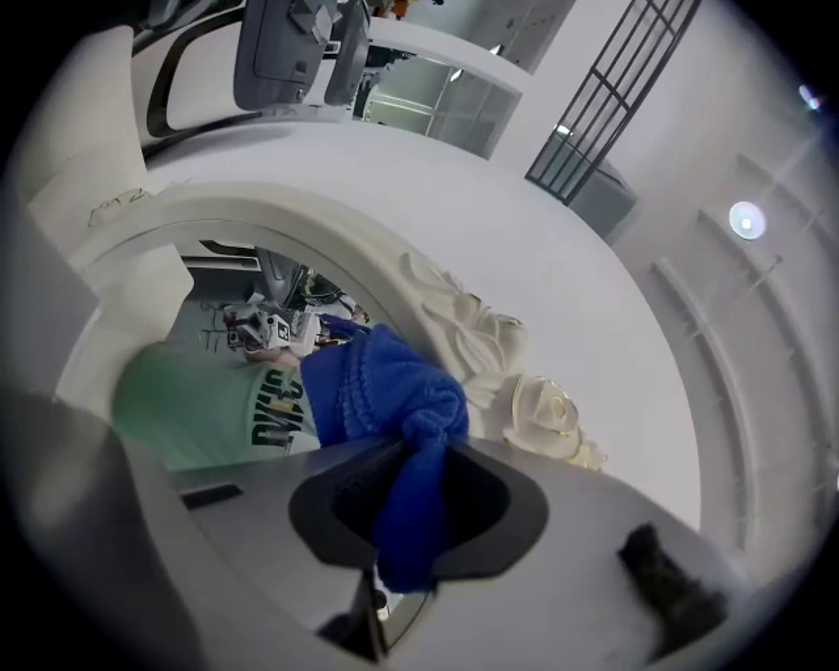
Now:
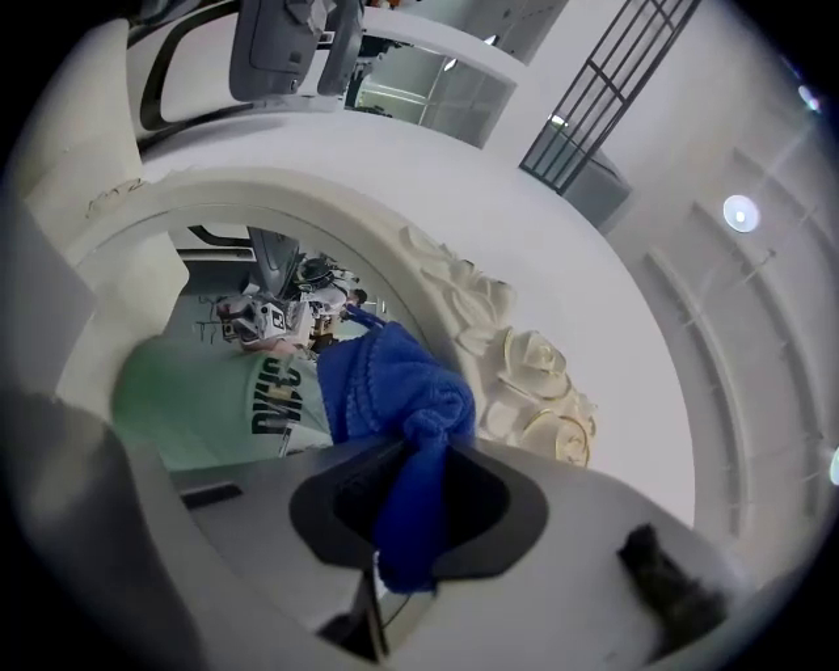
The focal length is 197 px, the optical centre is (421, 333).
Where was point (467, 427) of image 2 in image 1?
on the gripper
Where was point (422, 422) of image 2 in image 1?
on the gripper
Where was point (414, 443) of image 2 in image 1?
on the gripper
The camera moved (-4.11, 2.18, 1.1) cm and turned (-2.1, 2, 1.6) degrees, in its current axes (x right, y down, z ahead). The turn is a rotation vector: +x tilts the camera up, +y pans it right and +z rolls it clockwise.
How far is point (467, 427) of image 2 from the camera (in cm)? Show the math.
In image 1: it moves with the camera, so can't triangulate
Depth by eye ≈ 10.2 cm
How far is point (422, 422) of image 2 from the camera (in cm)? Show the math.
In image 1: it moves with the camera, so can't triangulate
Depth by eye ≈ 9.7 cm
